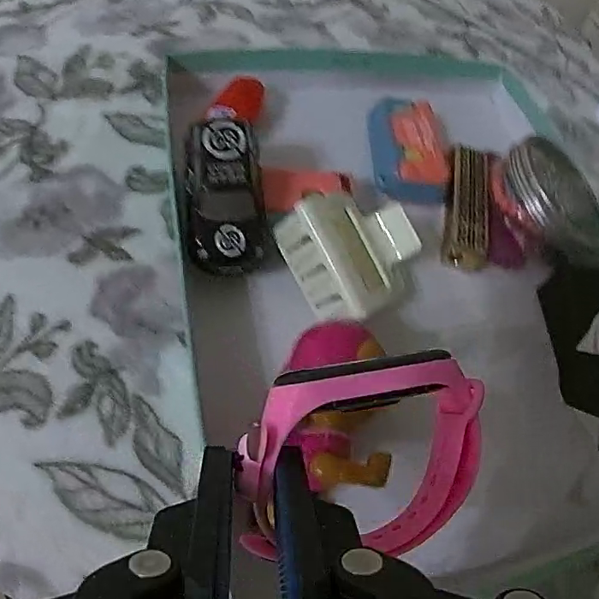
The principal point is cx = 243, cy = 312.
Give me the signed offset of the black toy car from the camera along each of the axes x right, y up, z backward, in centimeters.
Answer: (-0.8, 4.7, -20.9)
Determine the vector, in centimeters, from the camera's origin to the pink smartwatch, with components along x right, y up, z backward.
Answer: (2.4, -1.3, -11.8)
